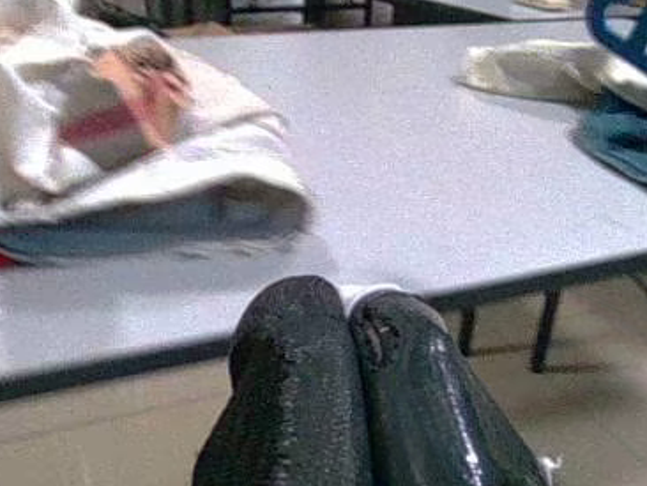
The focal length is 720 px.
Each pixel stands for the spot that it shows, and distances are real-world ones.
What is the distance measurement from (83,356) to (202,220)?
119 mm

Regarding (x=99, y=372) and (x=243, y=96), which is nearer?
(x=99, y=372)

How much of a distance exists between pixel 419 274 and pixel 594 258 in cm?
11.2

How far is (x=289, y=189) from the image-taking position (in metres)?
0.388

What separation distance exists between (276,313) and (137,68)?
0.368m

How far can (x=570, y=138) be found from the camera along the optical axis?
0.615 metres

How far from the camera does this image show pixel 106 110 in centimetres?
37.6

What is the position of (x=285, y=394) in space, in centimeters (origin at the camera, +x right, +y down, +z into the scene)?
(-0.4, 1.4, 6.6)

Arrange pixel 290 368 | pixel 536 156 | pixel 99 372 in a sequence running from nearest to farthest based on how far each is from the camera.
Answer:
1. pixel 290 368
2. pixel 99 372
3. pixel 536 156

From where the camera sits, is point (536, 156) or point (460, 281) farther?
point (536, 156)

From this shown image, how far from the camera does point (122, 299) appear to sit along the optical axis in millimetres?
325

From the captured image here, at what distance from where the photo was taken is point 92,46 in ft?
1.311

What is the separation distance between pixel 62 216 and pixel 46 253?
0.071 feet

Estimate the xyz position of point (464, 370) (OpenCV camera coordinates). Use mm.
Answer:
(15, 13, 75)

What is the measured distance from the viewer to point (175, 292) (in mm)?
336

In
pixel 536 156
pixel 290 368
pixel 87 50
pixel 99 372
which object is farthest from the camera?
pixel 536 156

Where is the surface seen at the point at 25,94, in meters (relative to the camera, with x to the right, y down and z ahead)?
(-0.144, -0.072, 0.341)

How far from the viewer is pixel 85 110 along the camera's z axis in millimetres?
370

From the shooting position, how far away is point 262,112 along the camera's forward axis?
44.3 cm

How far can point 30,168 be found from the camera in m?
0.327

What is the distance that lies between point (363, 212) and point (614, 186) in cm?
19.8

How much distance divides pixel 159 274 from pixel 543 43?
0.510m

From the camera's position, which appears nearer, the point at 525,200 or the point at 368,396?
the point at 368,396
